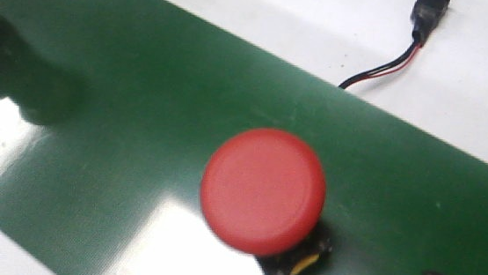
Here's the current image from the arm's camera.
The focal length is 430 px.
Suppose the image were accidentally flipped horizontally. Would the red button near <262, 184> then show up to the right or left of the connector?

right

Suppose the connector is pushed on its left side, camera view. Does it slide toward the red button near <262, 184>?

no

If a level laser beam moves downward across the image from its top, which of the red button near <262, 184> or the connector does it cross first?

the connector

